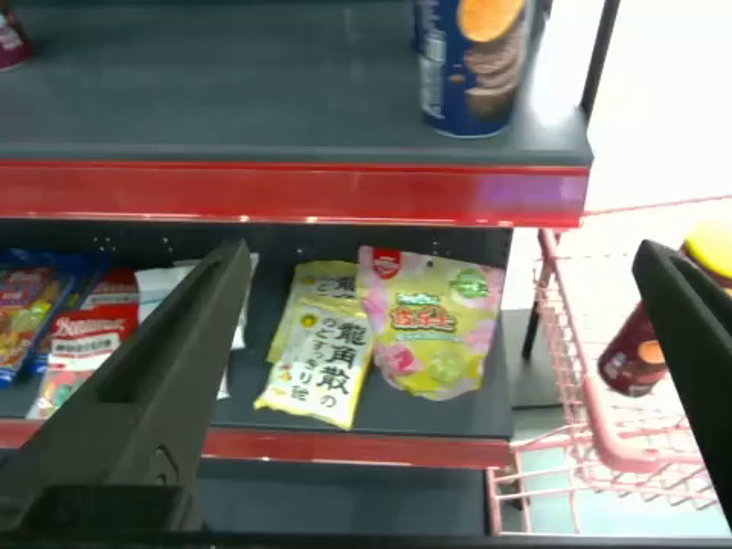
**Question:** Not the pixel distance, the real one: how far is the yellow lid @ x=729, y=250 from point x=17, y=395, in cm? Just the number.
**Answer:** 86.2

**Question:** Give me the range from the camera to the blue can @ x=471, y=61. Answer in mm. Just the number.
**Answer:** 293

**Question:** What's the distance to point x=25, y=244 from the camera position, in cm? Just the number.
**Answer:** 87.3

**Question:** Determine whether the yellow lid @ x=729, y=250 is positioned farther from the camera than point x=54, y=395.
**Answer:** no

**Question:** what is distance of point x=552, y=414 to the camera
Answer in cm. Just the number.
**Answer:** 117.2

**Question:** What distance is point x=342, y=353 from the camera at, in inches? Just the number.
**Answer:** 27.2

